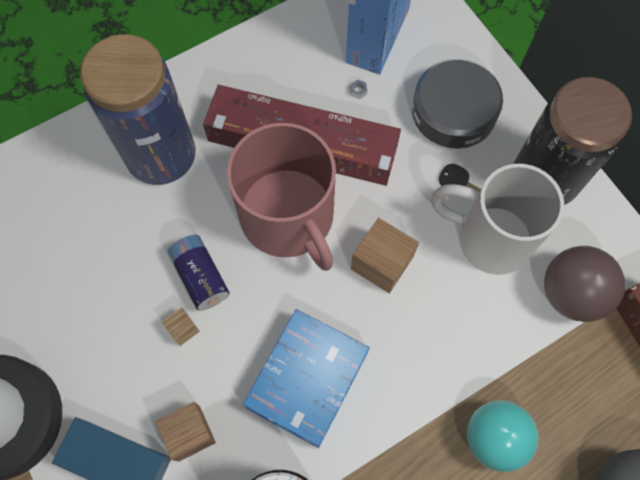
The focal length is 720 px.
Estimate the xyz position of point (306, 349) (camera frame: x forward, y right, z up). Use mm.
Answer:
(612, -12, -93)

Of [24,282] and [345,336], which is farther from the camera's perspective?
[24,282]

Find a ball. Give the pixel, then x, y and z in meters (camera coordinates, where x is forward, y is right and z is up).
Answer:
[502, 436], at (0.563, 0.143, -0.154)

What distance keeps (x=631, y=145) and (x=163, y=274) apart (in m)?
0.781

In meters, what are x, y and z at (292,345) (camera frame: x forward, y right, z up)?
(0.613, -0.023, -0.090)

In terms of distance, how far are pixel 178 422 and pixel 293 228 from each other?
0.605ft

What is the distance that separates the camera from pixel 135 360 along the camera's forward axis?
25.09 inches

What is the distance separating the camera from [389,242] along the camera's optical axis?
2.064ft

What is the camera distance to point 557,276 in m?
0.610

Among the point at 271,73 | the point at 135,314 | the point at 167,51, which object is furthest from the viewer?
the point at 167,51

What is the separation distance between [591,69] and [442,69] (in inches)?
19.31

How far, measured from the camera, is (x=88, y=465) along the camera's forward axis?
579 mm

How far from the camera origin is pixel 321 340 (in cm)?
61.4

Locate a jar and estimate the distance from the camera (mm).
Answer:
[139, 108], 567 mm

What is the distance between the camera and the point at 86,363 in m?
0.636

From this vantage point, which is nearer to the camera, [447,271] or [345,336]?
[345,336]

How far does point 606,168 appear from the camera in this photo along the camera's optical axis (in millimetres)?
1189

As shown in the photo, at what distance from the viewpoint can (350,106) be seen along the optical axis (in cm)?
72.4

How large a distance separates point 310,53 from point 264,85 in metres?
0.060
